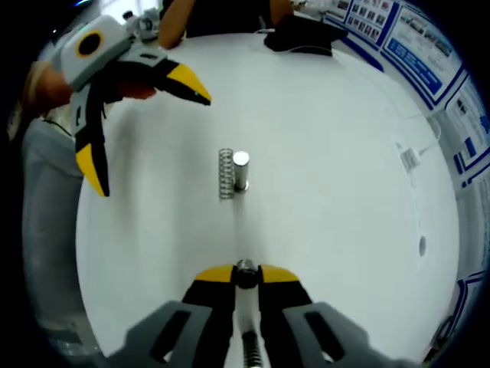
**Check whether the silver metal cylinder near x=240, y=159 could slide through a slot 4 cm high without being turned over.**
No.

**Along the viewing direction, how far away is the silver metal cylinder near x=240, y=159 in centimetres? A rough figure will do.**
11 cm.

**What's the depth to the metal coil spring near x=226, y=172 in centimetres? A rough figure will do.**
17 cm.

